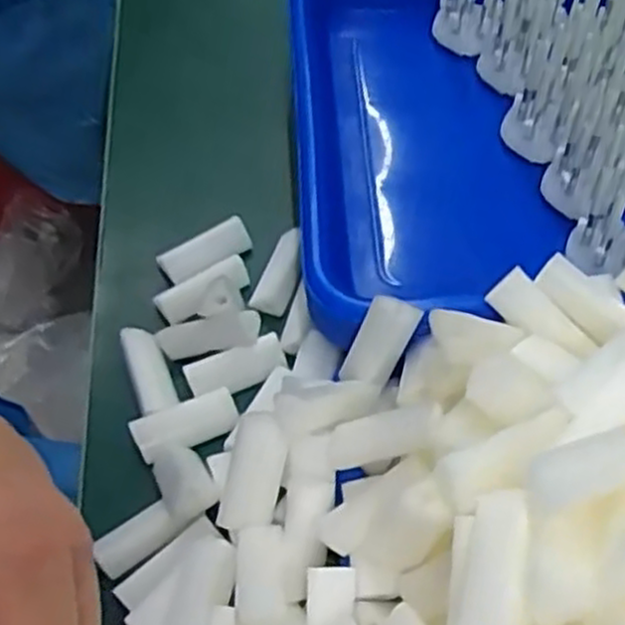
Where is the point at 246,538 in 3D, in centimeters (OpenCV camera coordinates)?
(-2.4, 8.8, 29.2)

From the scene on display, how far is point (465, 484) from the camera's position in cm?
23.6

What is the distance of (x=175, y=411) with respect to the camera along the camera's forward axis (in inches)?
13.62

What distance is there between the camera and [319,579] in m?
0.270

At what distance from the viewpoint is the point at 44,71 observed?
988 millimetres

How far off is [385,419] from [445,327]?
46 millimetres

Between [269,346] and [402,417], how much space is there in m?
0.100

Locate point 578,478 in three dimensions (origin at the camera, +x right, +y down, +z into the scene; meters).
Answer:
(0.078, 0.049, 0.213)

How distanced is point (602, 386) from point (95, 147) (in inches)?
36.47

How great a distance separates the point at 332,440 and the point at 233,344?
8.6 cm

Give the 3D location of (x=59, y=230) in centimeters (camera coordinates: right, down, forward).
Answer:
(-38.2, -11.9, 124.5)

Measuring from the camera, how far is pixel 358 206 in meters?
0.399

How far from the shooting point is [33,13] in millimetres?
934

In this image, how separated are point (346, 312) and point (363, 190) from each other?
10.3cm

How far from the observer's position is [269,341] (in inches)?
14.22

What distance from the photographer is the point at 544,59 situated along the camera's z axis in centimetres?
41.3

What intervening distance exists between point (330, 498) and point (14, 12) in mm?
835

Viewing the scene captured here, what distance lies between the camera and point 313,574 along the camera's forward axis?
10.70 inches
